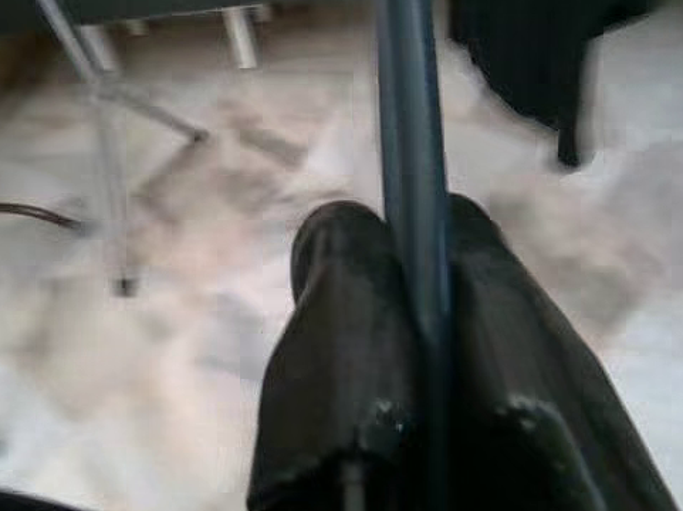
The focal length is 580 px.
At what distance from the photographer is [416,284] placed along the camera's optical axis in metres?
0.072

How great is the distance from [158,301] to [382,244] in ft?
3.327

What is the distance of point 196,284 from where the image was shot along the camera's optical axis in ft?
3.429

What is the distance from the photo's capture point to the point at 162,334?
0.982 meters

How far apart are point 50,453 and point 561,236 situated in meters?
0.910

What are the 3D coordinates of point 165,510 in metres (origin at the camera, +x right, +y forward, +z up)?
(-0.250, 0.808, -0.361)

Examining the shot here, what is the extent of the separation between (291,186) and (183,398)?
48.6 cm

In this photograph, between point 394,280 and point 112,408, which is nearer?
point 394,280

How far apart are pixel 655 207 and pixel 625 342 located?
284 millimetres

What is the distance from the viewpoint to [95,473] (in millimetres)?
844

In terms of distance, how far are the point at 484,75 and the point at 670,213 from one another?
1.394 ft

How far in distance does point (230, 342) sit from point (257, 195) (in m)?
0.352

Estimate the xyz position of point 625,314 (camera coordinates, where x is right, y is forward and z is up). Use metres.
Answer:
(0.440, 0.917, -0.091)

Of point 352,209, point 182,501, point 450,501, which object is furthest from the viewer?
point 182,501

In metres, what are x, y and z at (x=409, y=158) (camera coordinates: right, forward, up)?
(0.009, 0.079, 0.013)

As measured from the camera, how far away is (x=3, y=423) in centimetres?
90.8

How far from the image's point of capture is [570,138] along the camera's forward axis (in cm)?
79.2

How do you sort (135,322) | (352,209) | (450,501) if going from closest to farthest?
(450,501) < (352,209) < (135,322)

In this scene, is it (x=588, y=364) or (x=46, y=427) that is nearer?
(x=588, y=364)

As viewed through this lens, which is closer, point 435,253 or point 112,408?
point 435,253

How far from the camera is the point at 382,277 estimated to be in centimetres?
7.1

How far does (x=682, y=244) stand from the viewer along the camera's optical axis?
97.9 cm

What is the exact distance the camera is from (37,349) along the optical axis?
3.251 ft
